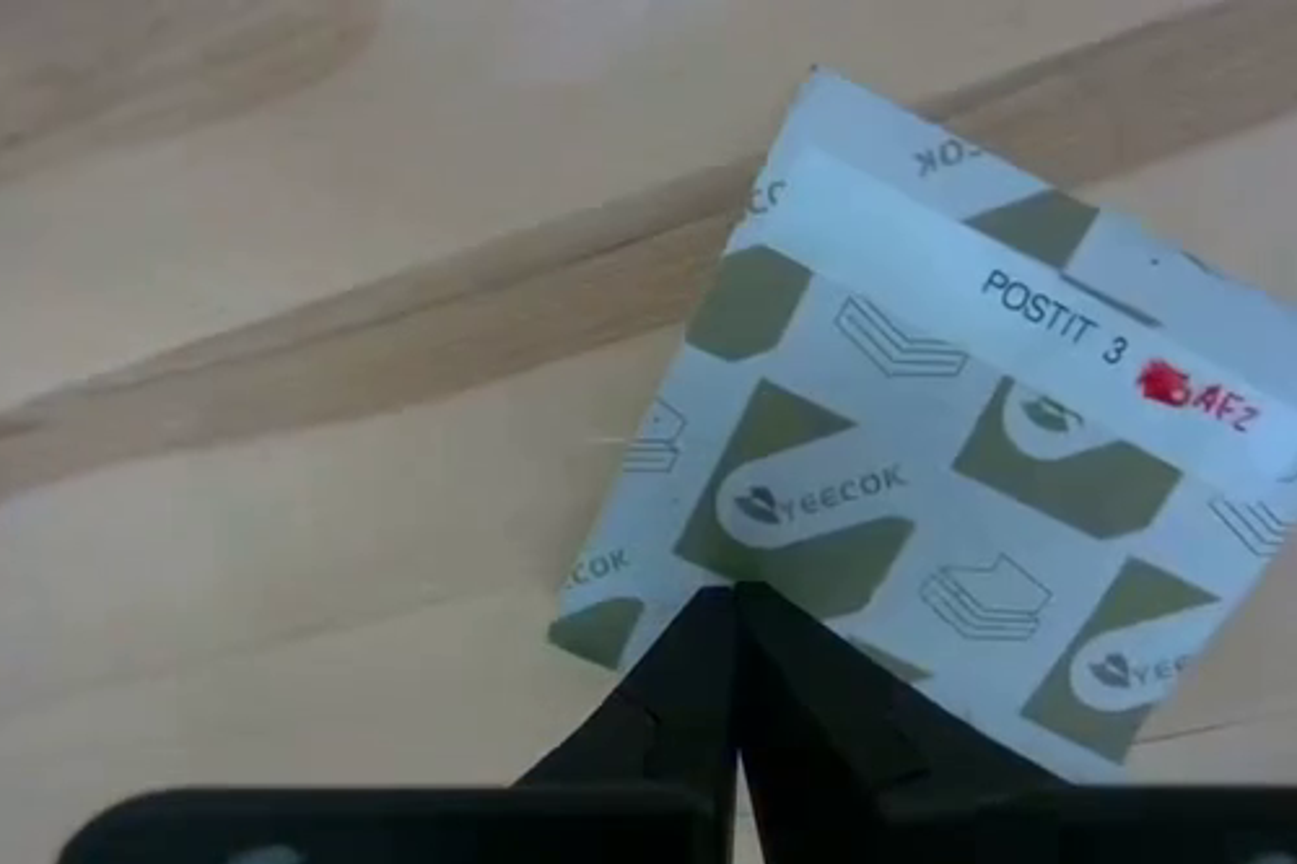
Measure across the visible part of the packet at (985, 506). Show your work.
True size ≈ 7.7 cm
Edges: (681, 352), (1220, 625)
Size in pixels = √((1220 − 681)² + (625 − 352)²) = 604 px
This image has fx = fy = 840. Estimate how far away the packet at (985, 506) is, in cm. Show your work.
Depth = focal length × true size ÷ size in pixels = 840 × 7.7 ÷ 604 = 10.7 cm
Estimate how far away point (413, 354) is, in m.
0.104
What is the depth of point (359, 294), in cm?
10.3
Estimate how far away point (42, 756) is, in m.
0.125
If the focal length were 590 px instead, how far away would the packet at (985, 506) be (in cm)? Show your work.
Depth = focal length × true size ÷ size in pixels = 590 × 7.7 ÷ 604 = 7.5 cm
